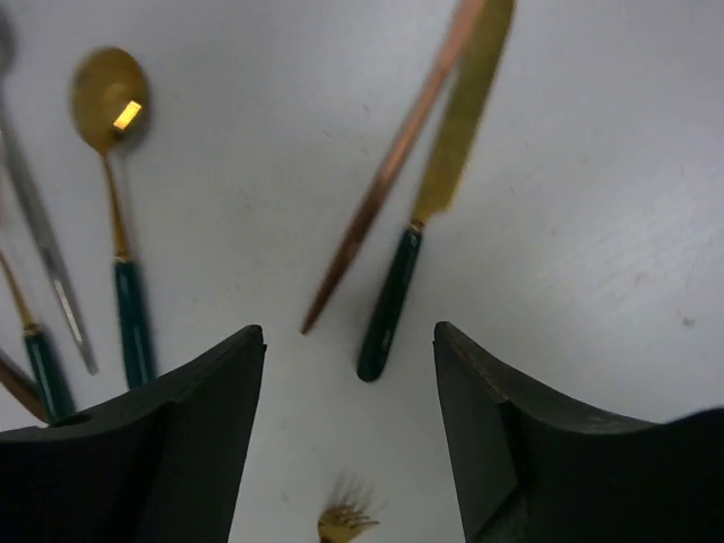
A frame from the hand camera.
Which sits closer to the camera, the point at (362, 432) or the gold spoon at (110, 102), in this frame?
The gold spoon at (110, 102).

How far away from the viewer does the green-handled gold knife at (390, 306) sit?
Around 8.2 in.

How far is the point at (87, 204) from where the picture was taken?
Around 8.9 in.

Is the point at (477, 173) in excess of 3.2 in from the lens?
Yes.

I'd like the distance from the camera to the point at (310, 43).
Around 7.3 in.

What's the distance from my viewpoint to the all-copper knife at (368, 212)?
Around 8.0 in.

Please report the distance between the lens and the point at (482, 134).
Around 7.3 in.

